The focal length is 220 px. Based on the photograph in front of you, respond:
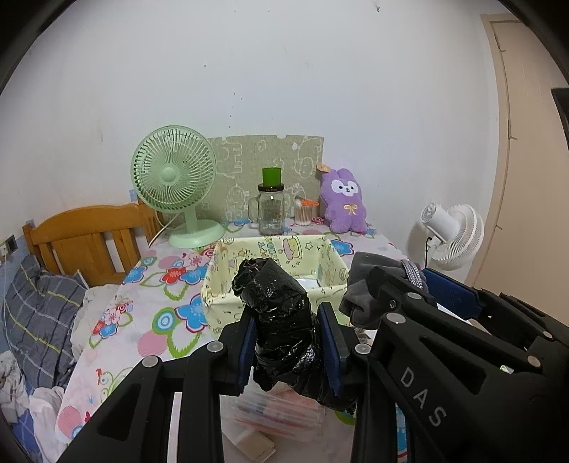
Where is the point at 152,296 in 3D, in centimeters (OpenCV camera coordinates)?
(-26.5, 9.2, 36.6)

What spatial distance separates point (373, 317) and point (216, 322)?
20.3cm

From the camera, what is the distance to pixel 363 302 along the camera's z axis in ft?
0.381

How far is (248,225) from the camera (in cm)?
68.3

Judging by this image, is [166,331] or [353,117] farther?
[353,117]

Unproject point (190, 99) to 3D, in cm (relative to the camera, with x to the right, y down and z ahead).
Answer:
(-29.7, -46.2, 51.4)

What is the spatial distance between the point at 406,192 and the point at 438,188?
0.201 meters

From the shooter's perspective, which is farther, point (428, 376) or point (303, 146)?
point (303, 146)

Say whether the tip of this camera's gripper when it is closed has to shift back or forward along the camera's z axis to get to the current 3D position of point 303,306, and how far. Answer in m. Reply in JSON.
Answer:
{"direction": "back", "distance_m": 0.036}

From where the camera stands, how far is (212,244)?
573mm

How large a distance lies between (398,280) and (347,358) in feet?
0.199

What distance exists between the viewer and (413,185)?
763mm

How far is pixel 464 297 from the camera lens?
0.093 metres

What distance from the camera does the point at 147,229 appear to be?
2.094ft

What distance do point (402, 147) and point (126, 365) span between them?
3.247ft

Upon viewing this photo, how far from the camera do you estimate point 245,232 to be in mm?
640

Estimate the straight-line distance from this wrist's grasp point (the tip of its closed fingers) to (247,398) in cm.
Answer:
16.4

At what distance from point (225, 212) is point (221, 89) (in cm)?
41.4

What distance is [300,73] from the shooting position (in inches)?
20.72

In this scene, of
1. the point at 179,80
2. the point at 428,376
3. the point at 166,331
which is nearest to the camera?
the point at 428,376

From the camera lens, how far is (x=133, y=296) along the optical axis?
36.0cm

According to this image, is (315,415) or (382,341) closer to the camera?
(382,341)

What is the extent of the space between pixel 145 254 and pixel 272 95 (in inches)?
23.49

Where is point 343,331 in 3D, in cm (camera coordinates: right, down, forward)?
(2.4, 3.5, 8.5)

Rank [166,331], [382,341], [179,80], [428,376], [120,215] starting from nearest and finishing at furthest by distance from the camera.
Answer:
[428,376] → [382,341] → [166,331] → [179,80] → [120,215]

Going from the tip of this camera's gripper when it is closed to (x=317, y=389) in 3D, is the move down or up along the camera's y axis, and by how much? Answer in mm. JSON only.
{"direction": "down", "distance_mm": 32}

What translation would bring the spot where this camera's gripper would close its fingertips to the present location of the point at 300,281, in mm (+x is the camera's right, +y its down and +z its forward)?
(26, 26, 275)
